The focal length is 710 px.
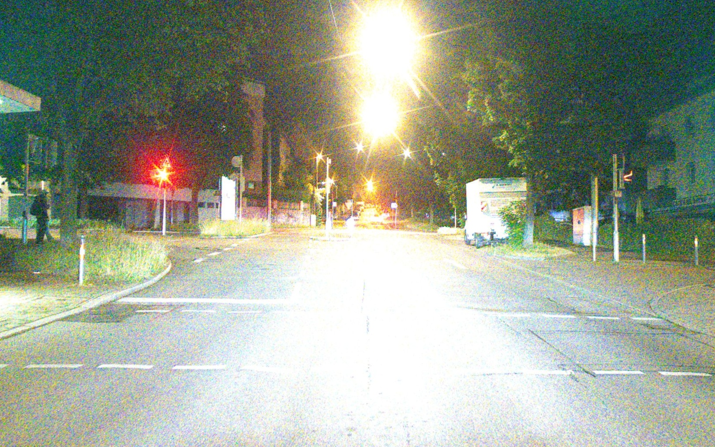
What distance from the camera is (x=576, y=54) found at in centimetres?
2402

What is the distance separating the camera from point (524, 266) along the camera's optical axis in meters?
21.8

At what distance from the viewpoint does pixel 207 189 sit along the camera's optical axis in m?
54.5

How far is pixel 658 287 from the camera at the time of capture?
14.8 metres

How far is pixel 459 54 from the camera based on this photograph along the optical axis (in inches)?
1719

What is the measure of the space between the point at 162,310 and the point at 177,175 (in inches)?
1465

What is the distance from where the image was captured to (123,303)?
12190 mm

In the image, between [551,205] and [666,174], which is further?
[551,205]

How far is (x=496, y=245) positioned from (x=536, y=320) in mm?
19536

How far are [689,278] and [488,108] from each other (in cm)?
1259

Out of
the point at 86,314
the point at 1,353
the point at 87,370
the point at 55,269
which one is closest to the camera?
the point at 87,370

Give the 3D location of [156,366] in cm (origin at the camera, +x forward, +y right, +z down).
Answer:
(724, -200, 136)

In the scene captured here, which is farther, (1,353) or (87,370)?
(1,353)

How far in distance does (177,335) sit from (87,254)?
294 inches

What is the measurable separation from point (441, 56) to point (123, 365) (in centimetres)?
3804

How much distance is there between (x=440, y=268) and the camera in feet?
67.0

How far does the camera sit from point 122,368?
714cm

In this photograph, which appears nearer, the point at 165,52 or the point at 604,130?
the point at 165,52

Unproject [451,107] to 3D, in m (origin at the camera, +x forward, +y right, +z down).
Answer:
(42.63, 5.65, -6.65)

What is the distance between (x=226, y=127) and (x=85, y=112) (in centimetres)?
3186

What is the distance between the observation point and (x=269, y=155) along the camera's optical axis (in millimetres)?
68659

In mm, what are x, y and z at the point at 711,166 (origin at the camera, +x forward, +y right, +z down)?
(38416, 19493, -2994)

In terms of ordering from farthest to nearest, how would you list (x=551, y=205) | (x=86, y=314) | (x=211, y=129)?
1. (x=551, y=205)
2. (x=211, y=129)
3. (x=86, y=314)
